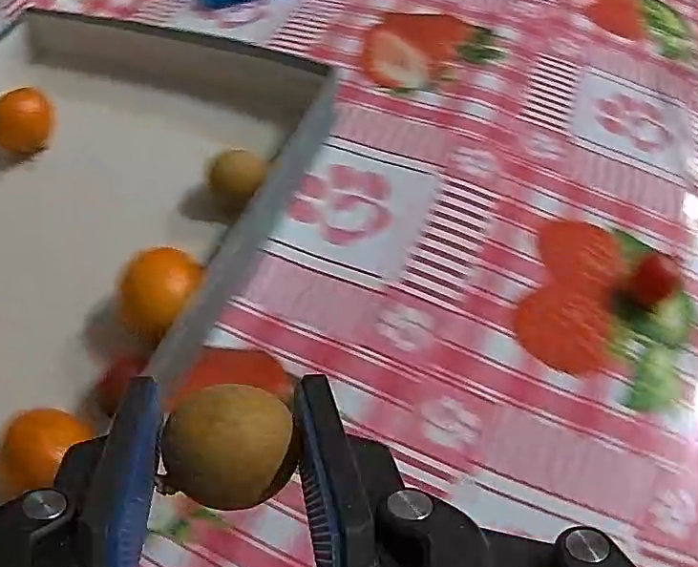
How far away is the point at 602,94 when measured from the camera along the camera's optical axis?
29.8 cm

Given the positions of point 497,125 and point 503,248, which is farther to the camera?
point 497,125

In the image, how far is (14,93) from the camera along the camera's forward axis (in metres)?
0.244

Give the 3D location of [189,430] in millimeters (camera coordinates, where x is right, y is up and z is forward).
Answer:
(-28, -27, 102)

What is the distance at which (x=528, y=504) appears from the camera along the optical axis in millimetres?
188

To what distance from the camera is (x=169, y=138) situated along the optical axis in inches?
10.68

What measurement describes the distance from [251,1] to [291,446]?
323 millimetres

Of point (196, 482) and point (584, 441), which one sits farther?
point (584, 441)

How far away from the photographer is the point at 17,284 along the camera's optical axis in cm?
22.6

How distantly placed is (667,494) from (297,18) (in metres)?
0.316

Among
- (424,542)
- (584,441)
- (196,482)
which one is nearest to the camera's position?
(424,542)

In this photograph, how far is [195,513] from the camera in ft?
0.605

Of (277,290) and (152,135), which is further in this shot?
(152,135)

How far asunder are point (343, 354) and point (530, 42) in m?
0.227

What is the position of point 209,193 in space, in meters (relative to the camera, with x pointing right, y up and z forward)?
(-0.061, 0.040, 0.254)

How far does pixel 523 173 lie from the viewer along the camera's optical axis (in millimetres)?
266

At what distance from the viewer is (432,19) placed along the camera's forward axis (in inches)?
13.01

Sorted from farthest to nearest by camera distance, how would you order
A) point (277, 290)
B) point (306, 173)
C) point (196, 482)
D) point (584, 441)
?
point (306, 173)
point (277, 290)
point (584, 441)
point (196, 482)

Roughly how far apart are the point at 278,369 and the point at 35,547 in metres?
0.152

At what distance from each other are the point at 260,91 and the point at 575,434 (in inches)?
8.35

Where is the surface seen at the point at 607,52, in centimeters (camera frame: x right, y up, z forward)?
(16.6, 13.5, 32.0)

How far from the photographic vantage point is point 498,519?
0.186 meters

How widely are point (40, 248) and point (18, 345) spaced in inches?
1.92
